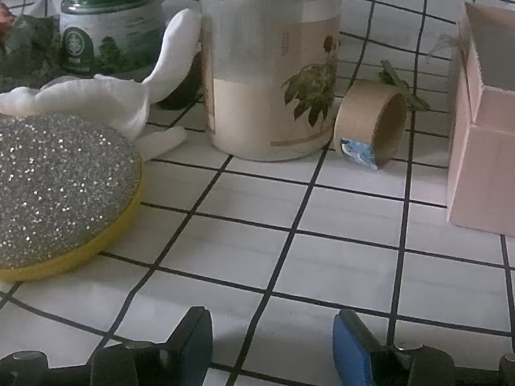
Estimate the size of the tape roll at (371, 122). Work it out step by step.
Actual span ≈ 4.4 cm
Opposite edges: (356, 163), (383, 83)
Apparent span = √((383 - 356)² + (163 - 83)²) = 84 px
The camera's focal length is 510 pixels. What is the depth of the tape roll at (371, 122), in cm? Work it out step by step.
Distance from the camera = focal length · actual span / apparent span = 510 · 4.4 / 84 = 26.7 cm
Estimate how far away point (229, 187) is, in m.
0.252
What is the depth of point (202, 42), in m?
0.254
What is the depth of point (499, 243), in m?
0.218
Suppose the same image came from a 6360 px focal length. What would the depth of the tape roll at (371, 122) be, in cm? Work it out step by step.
Distance from the camera = focal length · actual span / apparent span = 6360 · 4.4 / 84 = 333.1 cm
